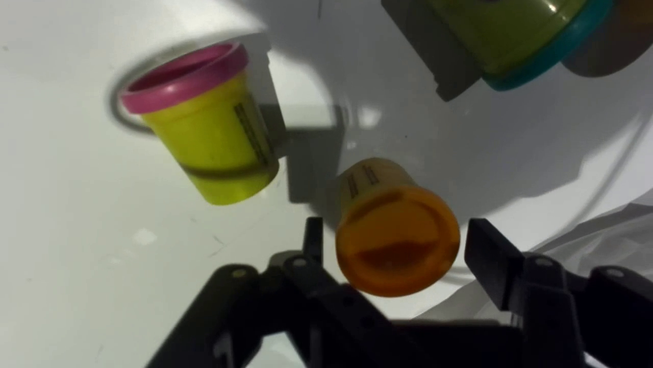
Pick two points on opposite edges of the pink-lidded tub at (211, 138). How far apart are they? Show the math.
Actual size ≈ 6.9 cm
Edges: (177, 58), (228, 204)
Size in pixels = √((228 − 177)² + (204 − 58)²) = 155 px
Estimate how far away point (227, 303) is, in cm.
10.0
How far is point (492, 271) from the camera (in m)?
0.138
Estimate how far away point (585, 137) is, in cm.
19.6
